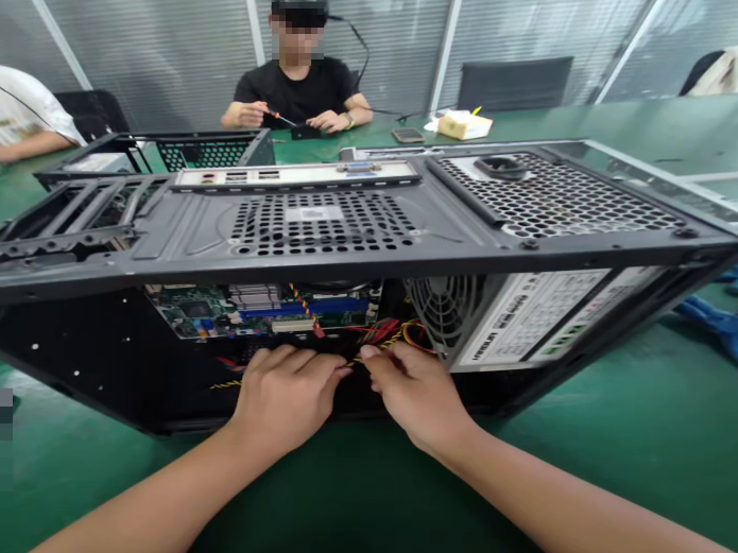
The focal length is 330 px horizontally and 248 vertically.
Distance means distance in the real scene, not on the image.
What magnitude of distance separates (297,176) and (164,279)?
0.468ft

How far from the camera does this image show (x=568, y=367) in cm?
24.3

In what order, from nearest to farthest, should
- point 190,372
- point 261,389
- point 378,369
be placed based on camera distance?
point 261,389 → point 378,369 → point 190,372

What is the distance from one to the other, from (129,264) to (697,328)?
624 millimetres

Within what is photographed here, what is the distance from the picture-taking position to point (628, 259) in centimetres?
16.3

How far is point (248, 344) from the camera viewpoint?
38.6 cm

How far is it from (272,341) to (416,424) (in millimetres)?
211

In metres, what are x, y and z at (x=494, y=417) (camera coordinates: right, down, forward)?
(0.114, 0.176, 0.322)

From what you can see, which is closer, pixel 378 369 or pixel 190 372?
pixel 378 369

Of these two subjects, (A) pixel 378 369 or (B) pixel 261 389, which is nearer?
(B) pixel 261 389

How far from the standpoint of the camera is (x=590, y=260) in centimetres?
15.9

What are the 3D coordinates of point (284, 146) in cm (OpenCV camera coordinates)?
(-30.4, -58.9, 118.8)

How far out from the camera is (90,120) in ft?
5.103

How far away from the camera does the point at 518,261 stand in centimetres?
15.3

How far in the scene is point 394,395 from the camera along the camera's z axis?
263mm

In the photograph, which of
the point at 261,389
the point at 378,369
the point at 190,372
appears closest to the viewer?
the point at 261,389

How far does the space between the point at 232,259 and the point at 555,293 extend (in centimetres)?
15.5

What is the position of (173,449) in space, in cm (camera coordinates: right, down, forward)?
(-18.4, 21.8, 26.6)

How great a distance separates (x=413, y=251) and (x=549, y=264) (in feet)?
0.183

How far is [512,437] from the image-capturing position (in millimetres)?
325

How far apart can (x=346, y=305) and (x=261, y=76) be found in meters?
1.423

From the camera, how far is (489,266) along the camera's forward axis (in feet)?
0.498
